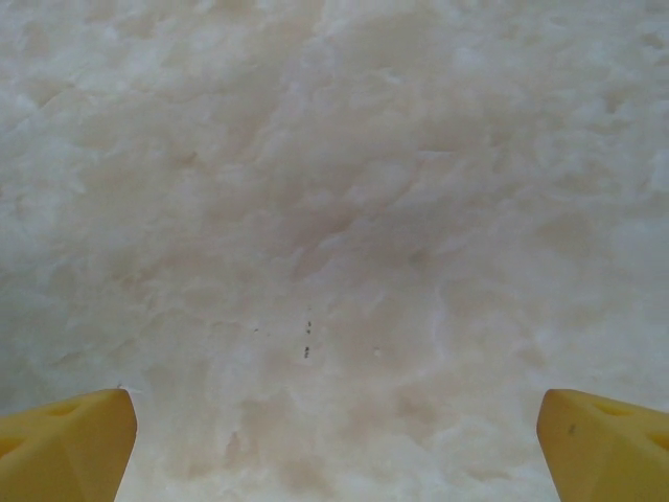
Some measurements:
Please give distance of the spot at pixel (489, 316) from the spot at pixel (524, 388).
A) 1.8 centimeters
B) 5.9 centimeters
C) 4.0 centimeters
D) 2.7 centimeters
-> C
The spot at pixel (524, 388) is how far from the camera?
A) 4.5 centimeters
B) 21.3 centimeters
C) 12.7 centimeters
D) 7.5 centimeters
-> B
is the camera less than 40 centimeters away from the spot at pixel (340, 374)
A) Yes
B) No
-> A
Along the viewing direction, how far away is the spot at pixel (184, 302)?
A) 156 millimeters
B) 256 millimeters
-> B
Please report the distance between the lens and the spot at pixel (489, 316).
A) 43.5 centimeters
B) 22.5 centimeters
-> B
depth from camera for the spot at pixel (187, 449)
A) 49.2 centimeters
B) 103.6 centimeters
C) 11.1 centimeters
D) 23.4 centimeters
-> D
